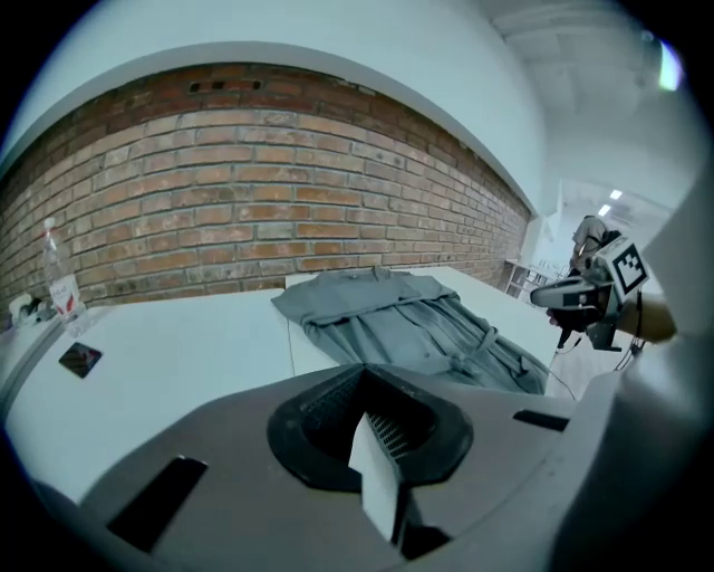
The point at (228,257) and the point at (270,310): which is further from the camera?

the point at (228,257)

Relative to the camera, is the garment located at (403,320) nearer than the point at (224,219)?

yes

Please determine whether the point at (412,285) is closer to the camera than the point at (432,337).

no

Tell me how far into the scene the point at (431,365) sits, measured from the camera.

23.2 cm

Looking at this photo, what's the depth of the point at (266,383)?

20.2 cm

